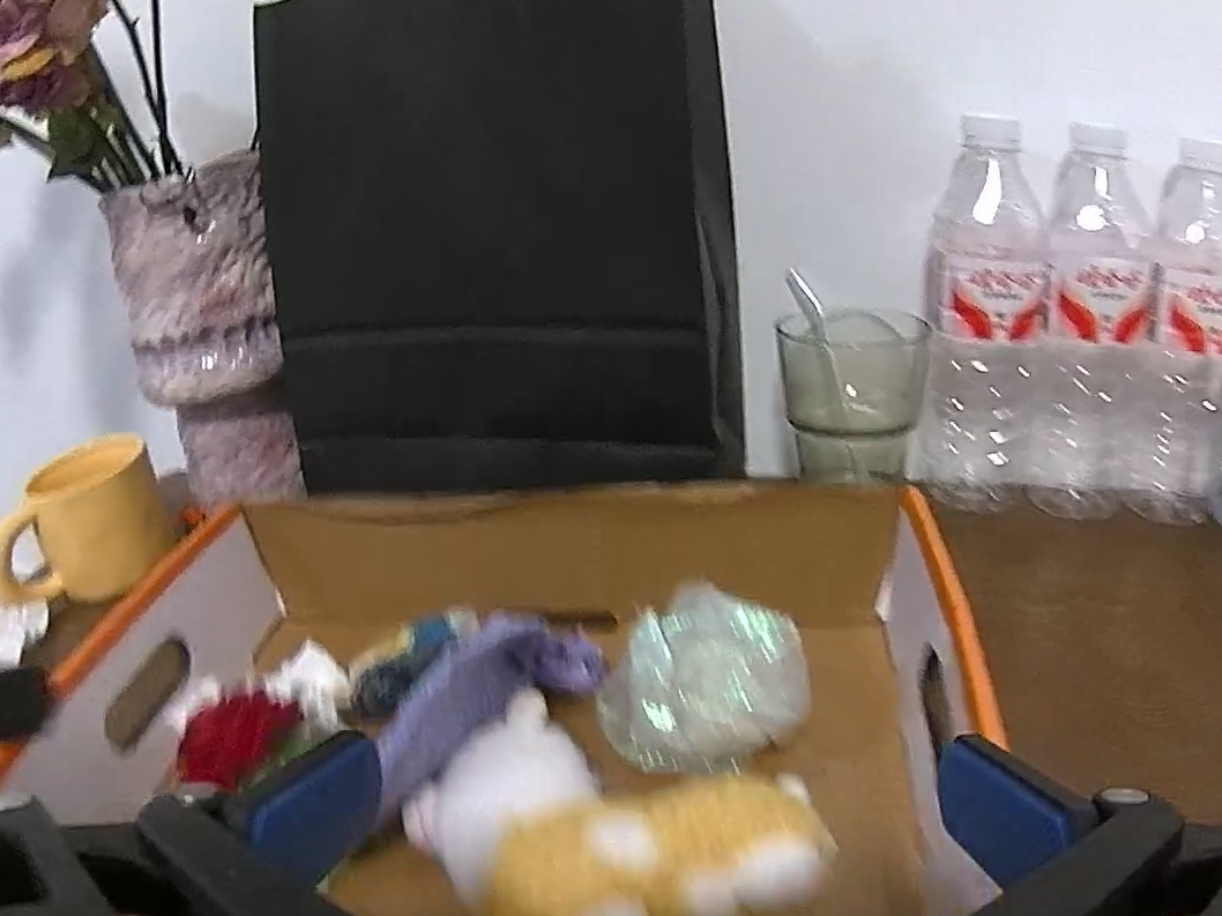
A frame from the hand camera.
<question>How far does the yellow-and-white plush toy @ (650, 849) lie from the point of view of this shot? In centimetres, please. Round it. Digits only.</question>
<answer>22</answer>
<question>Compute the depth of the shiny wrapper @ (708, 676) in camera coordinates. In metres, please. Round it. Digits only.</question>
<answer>0.28</answer>
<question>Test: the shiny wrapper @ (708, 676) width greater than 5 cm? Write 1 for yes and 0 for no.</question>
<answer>1</answer>
